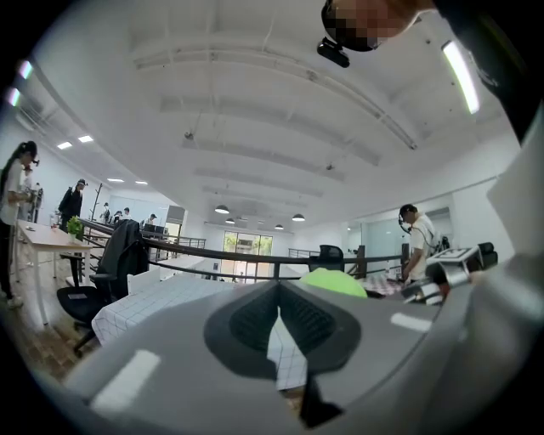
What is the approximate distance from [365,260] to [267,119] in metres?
3.146

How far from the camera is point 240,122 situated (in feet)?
7.889

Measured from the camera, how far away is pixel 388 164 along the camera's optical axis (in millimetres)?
2902

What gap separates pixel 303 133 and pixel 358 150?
5.224 feet

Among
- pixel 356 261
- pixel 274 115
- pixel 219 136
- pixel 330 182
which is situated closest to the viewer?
pixel 356 261

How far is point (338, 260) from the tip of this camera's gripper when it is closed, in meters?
1.463

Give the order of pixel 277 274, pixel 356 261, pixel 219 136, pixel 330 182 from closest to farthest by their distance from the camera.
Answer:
pixel 277 274 → pixel 356 261 → pixel 219 136 → pixel 330 182

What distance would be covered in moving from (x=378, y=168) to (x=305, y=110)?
9.597ft

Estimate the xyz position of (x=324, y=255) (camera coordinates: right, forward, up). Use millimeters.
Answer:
(533, 1271, -395)

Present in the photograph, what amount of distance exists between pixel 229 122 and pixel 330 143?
7.694 ft

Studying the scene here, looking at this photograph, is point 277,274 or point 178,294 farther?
point 277,274

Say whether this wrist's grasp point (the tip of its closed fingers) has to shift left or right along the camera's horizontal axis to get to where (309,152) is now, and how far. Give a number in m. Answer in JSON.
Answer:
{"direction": "right", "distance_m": 0.987}

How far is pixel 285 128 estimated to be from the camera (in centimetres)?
251.7

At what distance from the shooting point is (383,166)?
119.12 inches

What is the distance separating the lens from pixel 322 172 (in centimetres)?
389.6

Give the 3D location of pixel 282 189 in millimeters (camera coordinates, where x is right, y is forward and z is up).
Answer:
(347, 4837, 1110)

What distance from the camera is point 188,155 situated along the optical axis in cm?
326.9

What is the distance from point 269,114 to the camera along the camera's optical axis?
2212 mm

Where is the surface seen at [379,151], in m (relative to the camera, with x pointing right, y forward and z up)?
(2.855, 2.651, 1.792)

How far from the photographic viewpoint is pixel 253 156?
3422mm

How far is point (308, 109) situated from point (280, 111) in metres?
0.556

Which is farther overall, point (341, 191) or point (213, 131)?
point (341, 191)

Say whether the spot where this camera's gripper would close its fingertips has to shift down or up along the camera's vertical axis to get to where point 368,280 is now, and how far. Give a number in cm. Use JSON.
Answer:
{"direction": "down", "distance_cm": 75.8}

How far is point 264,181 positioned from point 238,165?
1131mm

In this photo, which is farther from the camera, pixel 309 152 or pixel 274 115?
pixel 309 152

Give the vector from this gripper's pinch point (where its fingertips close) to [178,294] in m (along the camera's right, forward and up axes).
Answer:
(-0.635, 0.545, -0.451)

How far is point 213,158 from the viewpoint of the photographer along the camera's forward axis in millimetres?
3551
